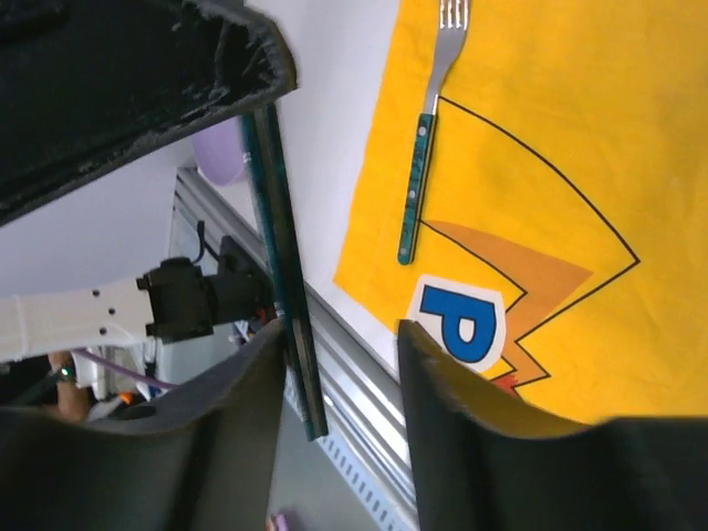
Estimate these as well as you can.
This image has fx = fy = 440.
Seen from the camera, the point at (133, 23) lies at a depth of 7 centimetres.
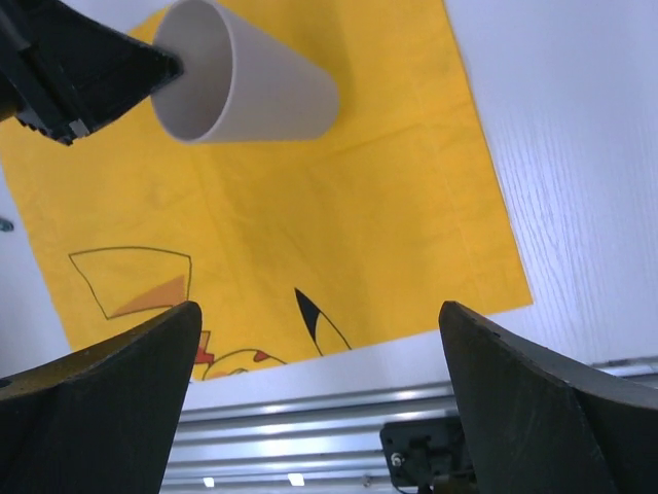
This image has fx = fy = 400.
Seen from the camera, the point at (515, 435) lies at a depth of 9 centimetres.
